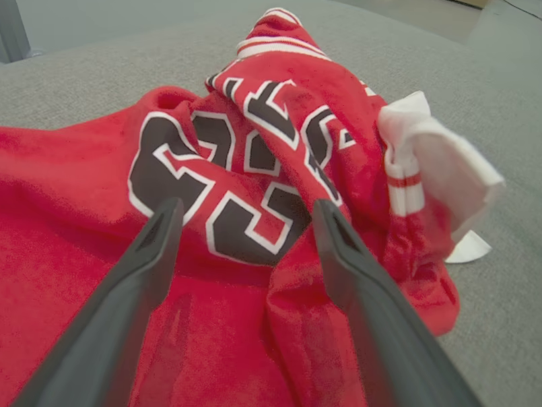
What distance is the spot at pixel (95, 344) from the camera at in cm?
6.0 cm

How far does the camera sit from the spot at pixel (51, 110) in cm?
20.7 cm

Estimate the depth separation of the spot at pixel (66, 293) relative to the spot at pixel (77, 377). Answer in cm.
7.1 cm

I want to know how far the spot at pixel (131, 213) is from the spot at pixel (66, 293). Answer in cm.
4.4 cm

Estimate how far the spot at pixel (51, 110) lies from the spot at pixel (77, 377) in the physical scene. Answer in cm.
21.4 cm

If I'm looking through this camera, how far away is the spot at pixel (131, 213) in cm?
12.2 cm

